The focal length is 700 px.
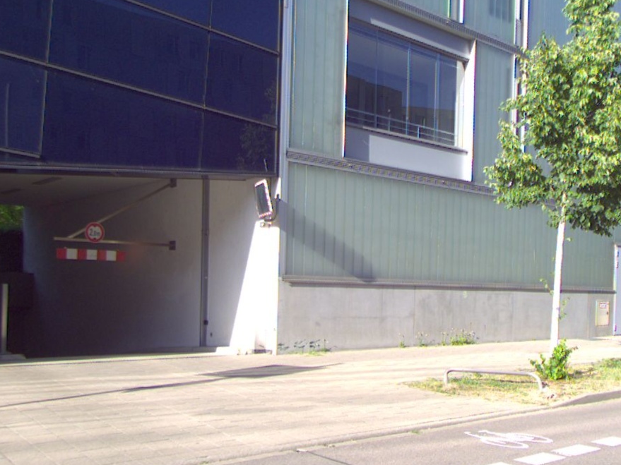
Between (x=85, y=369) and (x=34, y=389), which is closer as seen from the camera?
(x=34, y=389)

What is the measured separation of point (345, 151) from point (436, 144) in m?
2.85

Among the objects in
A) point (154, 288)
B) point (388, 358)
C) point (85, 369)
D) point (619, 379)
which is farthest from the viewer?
point (154, 288)

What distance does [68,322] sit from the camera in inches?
855

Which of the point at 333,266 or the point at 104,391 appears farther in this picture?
the point at 333,266

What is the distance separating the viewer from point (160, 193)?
1693cm

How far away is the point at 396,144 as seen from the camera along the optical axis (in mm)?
15664

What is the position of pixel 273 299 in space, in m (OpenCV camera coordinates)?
(-0.72, 1.25, 13.51)

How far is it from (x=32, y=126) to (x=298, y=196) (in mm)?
5120

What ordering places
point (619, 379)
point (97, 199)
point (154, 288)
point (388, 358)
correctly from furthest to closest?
1. point (97, 199)
2. point (154, 288)
3. point (388, 358)
4. point (619, 379)

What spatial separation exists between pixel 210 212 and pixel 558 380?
25.2 feet

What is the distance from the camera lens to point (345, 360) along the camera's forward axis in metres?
12.7

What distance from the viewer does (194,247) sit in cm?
1548

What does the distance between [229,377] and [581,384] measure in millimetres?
5720

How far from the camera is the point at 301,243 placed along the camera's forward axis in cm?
1392

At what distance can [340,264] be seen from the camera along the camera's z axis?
14.5 meters

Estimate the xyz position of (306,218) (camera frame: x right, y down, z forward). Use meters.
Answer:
(-0.09, -0.26, 13.93)

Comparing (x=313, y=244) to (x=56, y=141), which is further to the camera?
(x=313, y=244)

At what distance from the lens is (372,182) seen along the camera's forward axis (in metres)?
15.2

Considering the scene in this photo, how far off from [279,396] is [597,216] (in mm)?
6988

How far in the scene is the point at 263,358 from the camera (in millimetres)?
12547

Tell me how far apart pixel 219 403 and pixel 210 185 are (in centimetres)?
723

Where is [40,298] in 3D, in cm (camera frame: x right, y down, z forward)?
(-923, 217, 2410)
